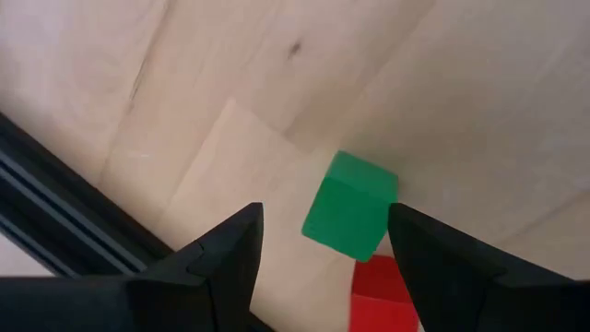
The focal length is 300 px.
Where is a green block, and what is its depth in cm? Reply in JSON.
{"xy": [345, 224], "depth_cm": 11.3}
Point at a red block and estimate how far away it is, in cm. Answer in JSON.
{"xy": [382, 305], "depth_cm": 12.0}
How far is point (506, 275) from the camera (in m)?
0.06
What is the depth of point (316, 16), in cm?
11.7
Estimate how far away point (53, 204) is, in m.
0.18
